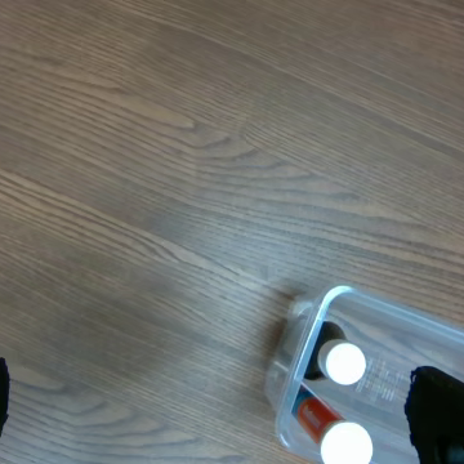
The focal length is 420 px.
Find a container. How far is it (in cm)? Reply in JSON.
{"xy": [406, 340], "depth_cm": 42.4}
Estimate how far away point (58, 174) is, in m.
0.406
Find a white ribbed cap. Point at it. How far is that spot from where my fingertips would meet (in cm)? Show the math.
Where the fingertips would meet: pixel (202, 381), depth ≈ 9.5 cm
White ribbed cap: pixel (338, 444), depth ≈ 27.1 cm
Ahead = object depth − fingertip depth = 27.1 − 9.5 = 17.6 cm
Right of the fingertips ≈ 8.6 cm
Down from the fingertips ≈ 10.4 cm
Straight-line distance = √(ahead² + right² + down²) = √(17.6² + 8.6² + 10.4²) = 22.2 cm
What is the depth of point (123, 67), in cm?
42.3
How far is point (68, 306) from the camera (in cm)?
39.5
